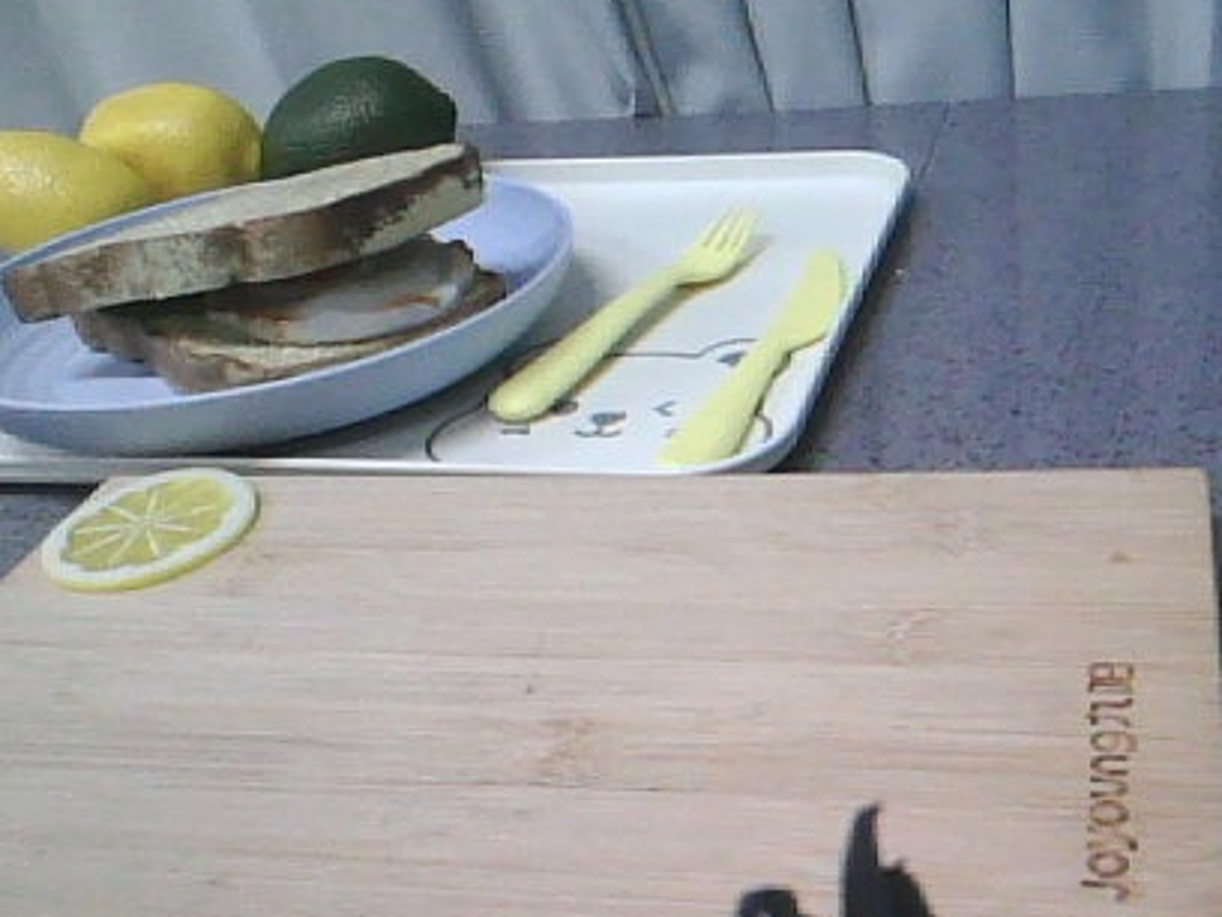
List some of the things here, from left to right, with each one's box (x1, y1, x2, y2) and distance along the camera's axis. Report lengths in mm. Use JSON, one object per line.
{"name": "sandwich", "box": [3, 144, 506, 393], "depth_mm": 462}
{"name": "lemon slice", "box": [42, 467, 258, 590], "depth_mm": 424}
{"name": "yellow lemon", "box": [78, 81, 261, 201], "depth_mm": 641}
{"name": "yellow plastic fork", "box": [488, 210, 758, 423], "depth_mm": 496}
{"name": "yellow plastic knife", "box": [659, 249, 848, 464], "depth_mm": 459}

